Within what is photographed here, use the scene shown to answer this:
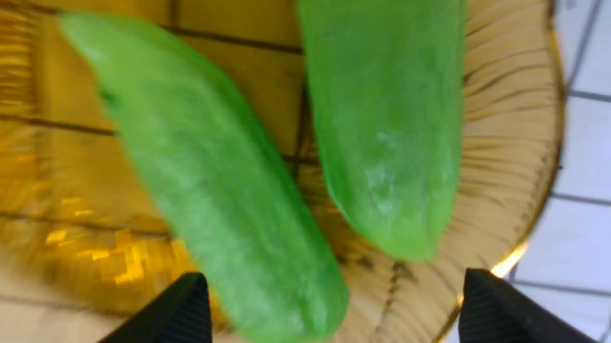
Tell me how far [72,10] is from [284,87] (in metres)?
0.077

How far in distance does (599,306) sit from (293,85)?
163mm

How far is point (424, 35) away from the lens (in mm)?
127

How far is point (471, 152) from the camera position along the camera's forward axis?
18.3cm

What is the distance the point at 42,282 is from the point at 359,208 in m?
0.142

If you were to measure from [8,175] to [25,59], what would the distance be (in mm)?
46

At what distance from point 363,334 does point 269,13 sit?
13.9 cm

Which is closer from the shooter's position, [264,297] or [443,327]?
[264,297]

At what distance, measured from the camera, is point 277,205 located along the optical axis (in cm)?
15.1

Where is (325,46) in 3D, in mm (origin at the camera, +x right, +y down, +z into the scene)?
(5, -34, 130)

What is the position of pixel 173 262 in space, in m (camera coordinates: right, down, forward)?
(-0.055, 0.038, 0.197)

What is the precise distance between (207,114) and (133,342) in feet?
0.235

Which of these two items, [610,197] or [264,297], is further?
[610,197]

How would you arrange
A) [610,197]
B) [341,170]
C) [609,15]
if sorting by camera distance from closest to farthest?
1. [341,170]
2. [609,15]
3. [610,197]

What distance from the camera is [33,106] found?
0.584ft

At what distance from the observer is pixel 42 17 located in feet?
0.551

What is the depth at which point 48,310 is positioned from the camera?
0.673 ft

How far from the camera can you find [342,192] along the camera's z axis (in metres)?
0.145

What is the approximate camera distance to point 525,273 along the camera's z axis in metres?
0.198

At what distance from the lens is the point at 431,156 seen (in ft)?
0.459

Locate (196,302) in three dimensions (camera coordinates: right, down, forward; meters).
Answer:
(-0.025, 0.029, 0.107)

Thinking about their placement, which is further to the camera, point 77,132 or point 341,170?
point 77,132

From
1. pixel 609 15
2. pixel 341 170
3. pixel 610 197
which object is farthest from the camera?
pixel 610 197
